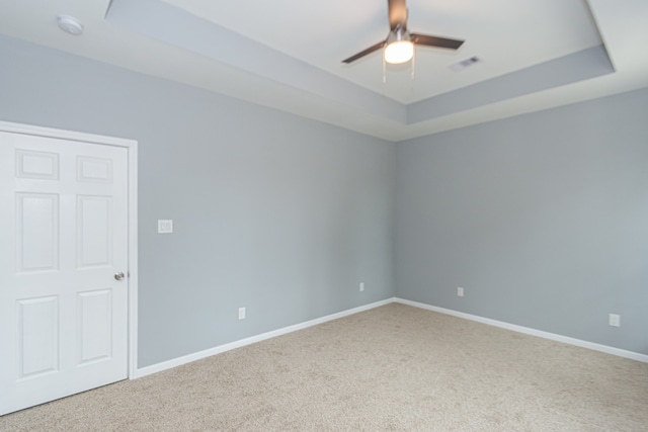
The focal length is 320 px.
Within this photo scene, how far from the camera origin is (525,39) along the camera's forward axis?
279cm

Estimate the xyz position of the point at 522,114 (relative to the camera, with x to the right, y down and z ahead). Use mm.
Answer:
(2454, -1249, 3949)

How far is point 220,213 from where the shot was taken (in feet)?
10.9

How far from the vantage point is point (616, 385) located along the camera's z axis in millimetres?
2695

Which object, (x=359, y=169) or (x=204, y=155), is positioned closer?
(x=204, y=155)

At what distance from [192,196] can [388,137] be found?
319 cm

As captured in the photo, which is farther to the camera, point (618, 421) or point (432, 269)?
point (432, 269)

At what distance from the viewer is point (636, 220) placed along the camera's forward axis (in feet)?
10.6

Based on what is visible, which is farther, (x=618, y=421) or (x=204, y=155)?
(x=204, y=155)

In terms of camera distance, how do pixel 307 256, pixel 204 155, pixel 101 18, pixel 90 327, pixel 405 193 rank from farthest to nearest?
pixel 405 193 → pixel 307 256 → pixel 204 155 → pixel 90 327 → pixel 101 18

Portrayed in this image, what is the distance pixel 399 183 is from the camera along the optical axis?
17.4ft

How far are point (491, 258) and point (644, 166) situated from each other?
1782 mm

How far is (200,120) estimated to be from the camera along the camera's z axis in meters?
3.18

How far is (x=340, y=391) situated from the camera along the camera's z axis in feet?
8.53

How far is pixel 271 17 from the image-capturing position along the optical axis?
2500 millimetres

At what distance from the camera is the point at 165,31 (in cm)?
233

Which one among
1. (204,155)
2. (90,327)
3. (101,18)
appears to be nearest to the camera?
(101,18)

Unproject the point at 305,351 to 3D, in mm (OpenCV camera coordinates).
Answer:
(-196, 1422, 3355)

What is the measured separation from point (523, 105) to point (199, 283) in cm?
404

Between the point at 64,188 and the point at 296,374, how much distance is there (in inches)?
95.9

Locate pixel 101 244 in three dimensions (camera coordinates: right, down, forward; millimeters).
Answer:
(-1852, 236, 2668)

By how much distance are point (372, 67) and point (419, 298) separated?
3462 millimetres

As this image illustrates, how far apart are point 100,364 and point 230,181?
1962 mm
